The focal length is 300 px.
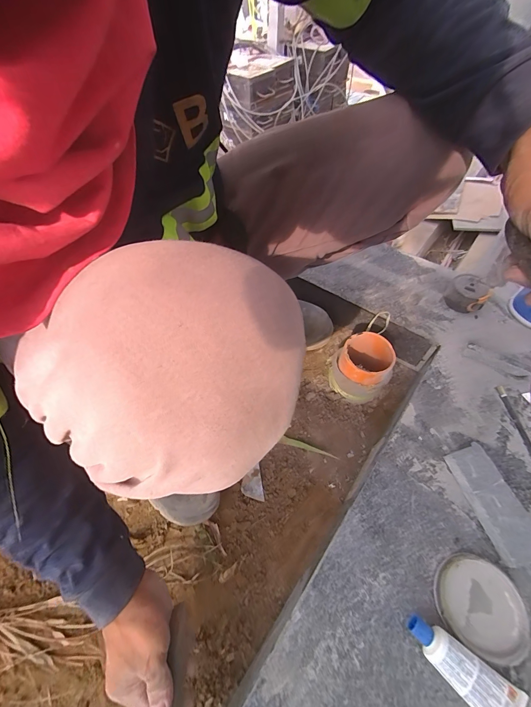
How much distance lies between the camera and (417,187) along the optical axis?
0.925 ft

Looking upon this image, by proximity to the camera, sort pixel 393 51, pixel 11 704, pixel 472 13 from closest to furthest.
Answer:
pixel 472 13 < pixel 393 51 < pixel 11 704

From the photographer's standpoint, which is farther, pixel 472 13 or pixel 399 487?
pixel 399 487

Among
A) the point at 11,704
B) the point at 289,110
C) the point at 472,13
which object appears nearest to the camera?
the point at 472,13

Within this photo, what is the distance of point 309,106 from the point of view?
2131 millimetres

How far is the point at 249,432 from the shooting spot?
12.7 centimetres

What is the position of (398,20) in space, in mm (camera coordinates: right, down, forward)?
(109, -274, 249)

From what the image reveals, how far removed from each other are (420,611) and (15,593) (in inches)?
19.88

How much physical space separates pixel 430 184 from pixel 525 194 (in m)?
0.10

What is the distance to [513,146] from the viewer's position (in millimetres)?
212

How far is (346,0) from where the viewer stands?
0.818 feet

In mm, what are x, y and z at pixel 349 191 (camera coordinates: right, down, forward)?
(82, -158, 294)

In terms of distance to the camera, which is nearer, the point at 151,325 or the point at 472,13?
the point at 151,325

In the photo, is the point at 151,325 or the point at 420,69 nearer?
the point at 151,325

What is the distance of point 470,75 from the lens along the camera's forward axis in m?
0.22

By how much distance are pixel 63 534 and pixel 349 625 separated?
30.6 centimetres

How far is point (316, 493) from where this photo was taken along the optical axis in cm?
48.5

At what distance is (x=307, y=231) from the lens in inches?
13.39

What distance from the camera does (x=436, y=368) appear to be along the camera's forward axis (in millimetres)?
501

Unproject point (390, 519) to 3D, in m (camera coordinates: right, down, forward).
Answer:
(0.156, 0.208, 0.379)

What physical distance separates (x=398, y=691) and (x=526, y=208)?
1.439 ft

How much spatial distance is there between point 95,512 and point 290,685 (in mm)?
259

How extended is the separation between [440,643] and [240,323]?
1.285 ft
